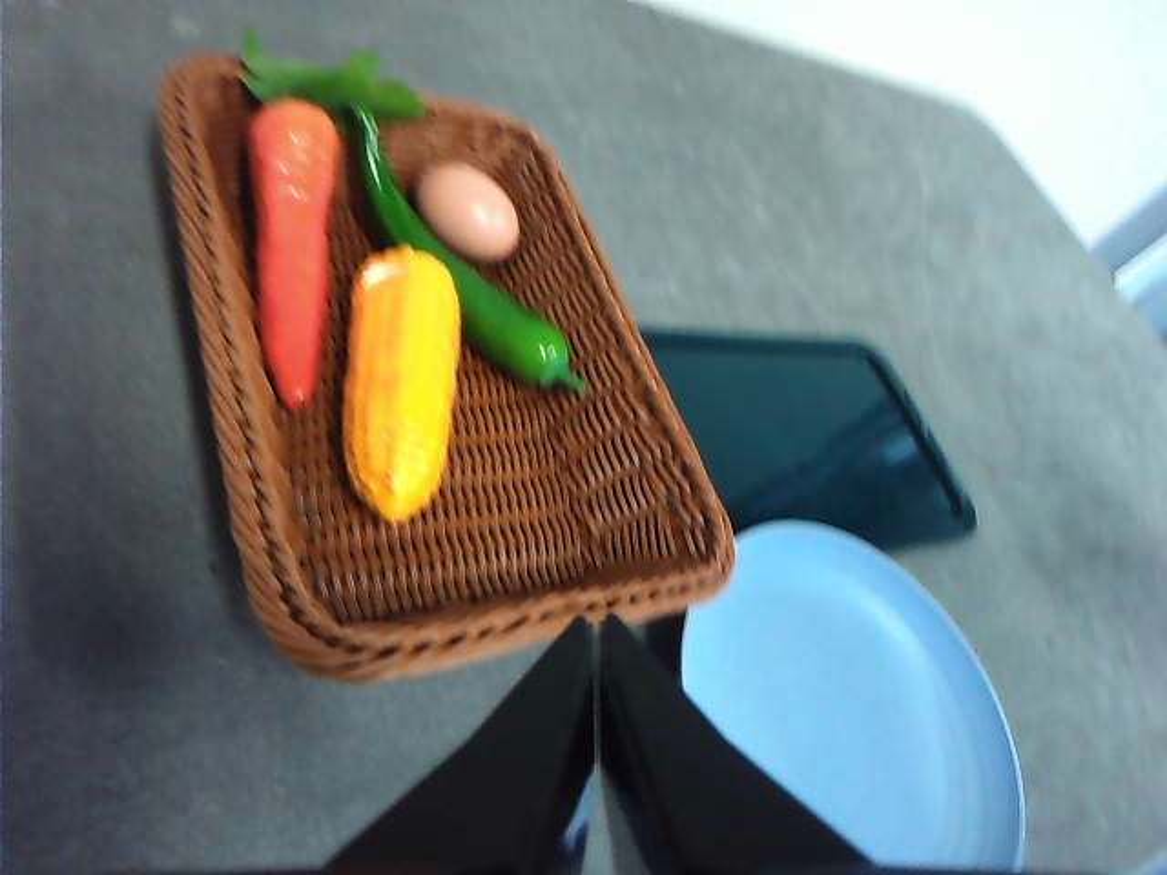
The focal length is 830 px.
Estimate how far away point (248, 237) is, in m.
0.39
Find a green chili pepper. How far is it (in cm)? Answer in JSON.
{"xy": [476, 303], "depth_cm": 40.1}
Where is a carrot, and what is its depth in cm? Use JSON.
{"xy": [292, 237], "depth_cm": 35.5}
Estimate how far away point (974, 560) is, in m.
0.55
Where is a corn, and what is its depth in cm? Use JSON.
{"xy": [402, 380], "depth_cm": 32.8}
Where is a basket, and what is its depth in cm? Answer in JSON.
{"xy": [276, 529], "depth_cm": 26.6}
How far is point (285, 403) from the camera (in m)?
0.34
